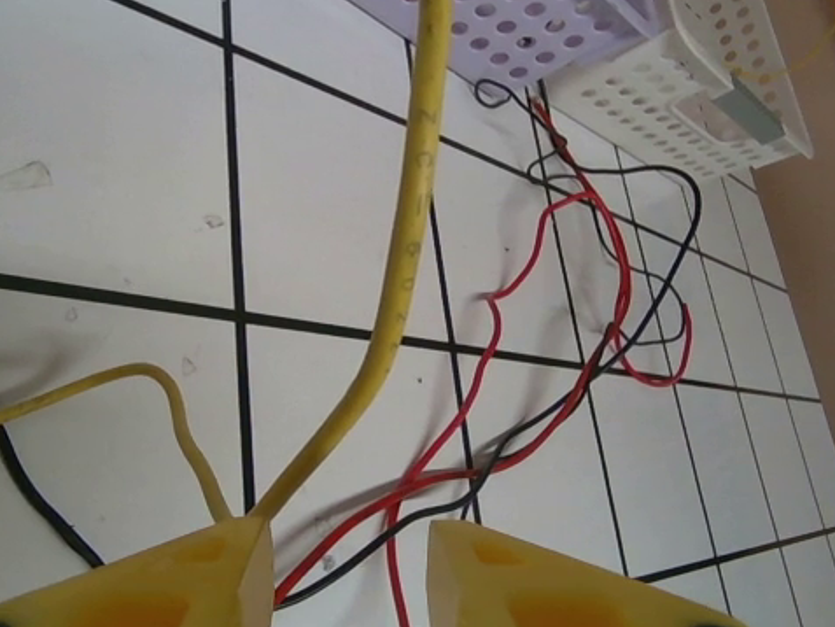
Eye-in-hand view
fingertips—the white basket at (648, 98) distance in cm?
Around 37.6 centimetres
